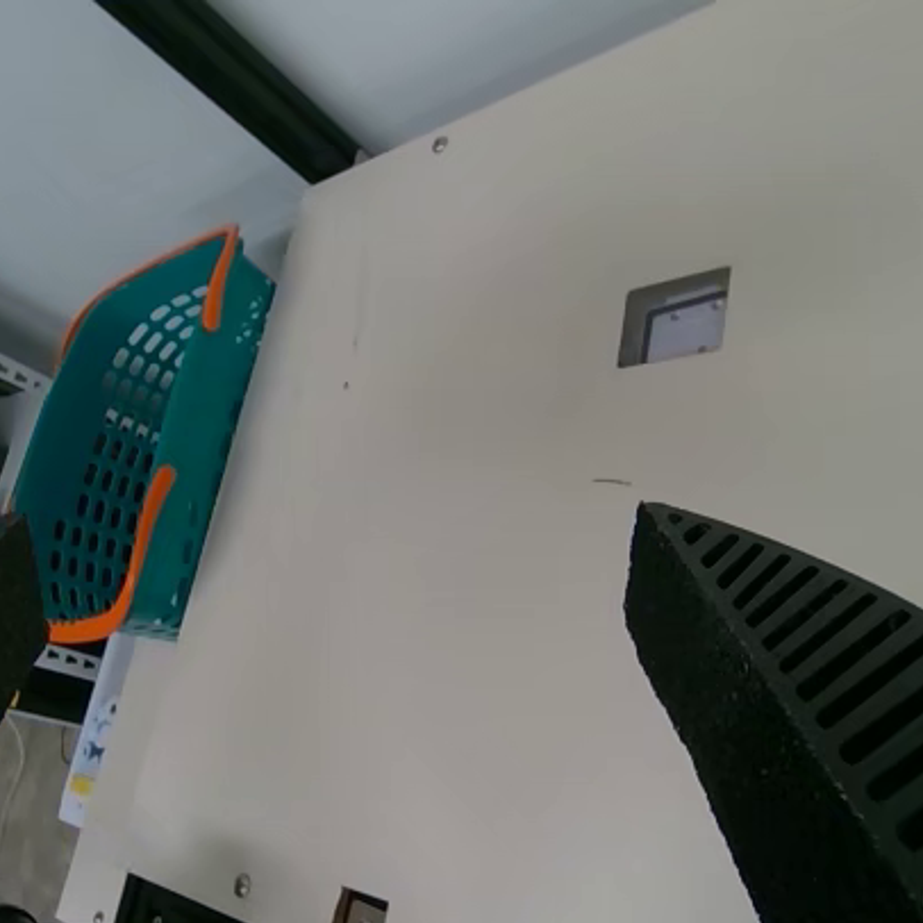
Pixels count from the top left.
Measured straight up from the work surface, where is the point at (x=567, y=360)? 0.0 cm
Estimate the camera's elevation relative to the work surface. 39.8 cm
